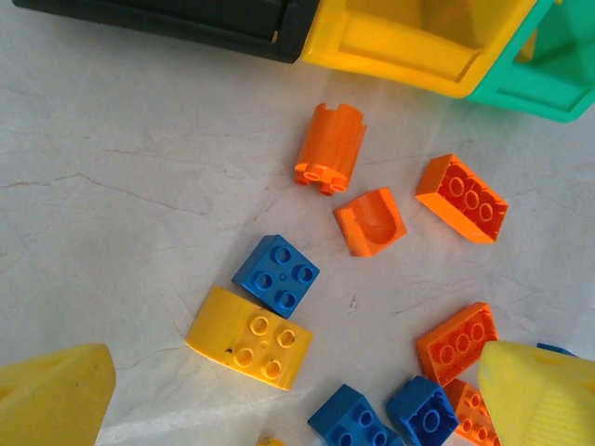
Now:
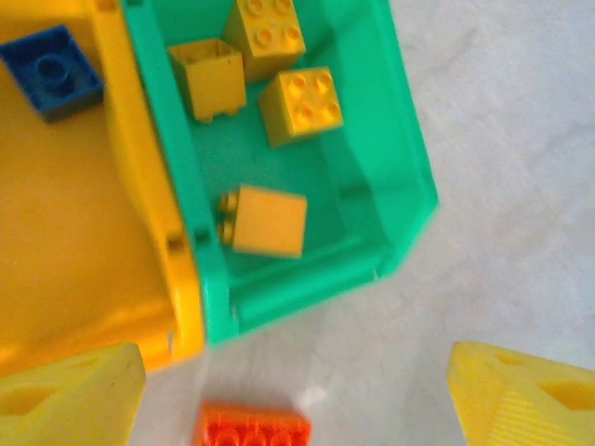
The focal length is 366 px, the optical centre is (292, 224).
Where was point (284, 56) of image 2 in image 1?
out of view
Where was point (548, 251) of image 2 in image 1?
out of view
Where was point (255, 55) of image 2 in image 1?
out of view
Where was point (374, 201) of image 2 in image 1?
[579, 52]
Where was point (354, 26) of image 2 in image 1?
out of view
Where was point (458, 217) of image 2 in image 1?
[593, 130]
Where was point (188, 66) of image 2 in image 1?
out of view
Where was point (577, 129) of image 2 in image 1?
out of view
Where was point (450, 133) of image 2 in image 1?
out of view
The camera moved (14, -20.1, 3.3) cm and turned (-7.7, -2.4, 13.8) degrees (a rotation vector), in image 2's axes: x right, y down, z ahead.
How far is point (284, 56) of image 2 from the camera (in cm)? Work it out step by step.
Same point in image 1: out of view, so can't triangulate
Depth ~ 19.5 cm
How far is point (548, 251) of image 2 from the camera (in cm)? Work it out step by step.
Same point in image 1: out of view, so can't triangulate
Depth ~ 32.8 cm
